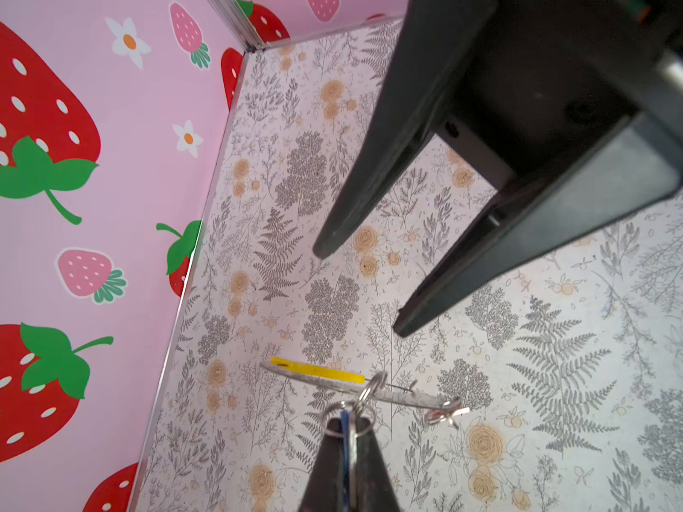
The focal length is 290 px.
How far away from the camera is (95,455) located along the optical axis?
0.466 meters

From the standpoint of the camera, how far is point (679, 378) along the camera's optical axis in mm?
272

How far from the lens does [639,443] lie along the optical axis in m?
0.271

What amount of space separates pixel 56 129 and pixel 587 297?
2.321ft

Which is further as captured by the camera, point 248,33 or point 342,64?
point 248,33

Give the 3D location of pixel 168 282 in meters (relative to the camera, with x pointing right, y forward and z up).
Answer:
(-0.331, 0.559, -0.048)

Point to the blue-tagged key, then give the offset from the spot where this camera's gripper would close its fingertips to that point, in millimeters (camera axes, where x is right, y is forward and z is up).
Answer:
(345, 422), offset (-1, -8, 8)

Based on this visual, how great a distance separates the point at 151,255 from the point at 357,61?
49.8cm

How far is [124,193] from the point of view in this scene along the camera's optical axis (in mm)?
487

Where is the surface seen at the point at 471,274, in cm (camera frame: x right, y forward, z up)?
(3.8, 8.2, -0.5)

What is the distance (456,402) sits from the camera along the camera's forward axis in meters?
0.336

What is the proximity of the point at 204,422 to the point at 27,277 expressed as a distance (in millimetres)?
309

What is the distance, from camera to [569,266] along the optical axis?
33.2cm

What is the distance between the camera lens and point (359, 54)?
0.538 metres

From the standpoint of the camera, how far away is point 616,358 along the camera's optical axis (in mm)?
294

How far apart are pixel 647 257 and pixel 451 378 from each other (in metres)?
0.250

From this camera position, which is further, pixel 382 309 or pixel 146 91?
pixel 146 91

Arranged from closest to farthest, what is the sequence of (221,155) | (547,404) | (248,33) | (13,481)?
1. (547,404)
2. (13,481)
3. (221,155)
4. (248,33)
